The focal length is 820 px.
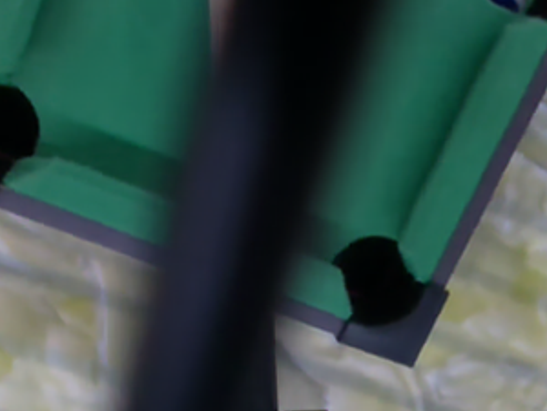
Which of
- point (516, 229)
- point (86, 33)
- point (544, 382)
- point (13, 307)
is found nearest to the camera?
point (86, 33)

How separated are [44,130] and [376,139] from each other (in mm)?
139

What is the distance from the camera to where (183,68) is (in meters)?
0.336

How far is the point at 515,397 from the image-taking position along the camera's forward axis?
0.467m

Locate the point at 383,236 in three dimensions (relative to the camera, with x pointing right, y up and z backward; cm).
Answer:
(4.9, -1.4, -36.8)

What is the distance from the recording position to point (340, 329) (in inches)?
14.13

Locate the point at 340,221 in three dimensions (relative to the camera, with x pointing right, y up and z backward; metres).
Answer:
(0.029, -0.007, -0.364)

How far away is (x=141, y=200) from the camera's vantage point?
332 mm

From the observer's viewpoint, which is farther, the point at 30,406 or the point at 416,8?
the point at 30,406

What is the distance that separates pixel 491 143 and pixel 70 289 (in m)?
0.213

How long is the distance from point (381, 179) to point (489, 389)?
0.170m

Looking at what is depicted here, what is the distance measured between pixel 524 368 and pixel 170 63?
0.877 feet

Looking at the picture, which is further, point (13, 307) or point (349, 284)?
point (13, 307)

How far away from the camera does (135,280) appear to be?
41.2 centimetres

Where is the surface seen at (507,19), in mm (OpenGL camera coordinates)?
(98, 77, -348)

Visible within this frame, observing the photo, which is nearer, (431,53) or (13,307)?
(431,53)

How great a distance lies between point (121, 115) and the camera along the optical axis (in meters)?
0.336

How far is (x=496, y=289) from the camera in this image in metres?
0.447

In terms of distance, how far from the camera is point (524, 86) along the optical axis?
34.2cm

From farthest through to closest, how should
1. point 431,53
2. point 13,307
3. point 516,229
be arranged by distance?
point 516,229 → point 13,307 → point 431,53

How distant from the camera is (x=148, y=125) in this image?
33.9 cm
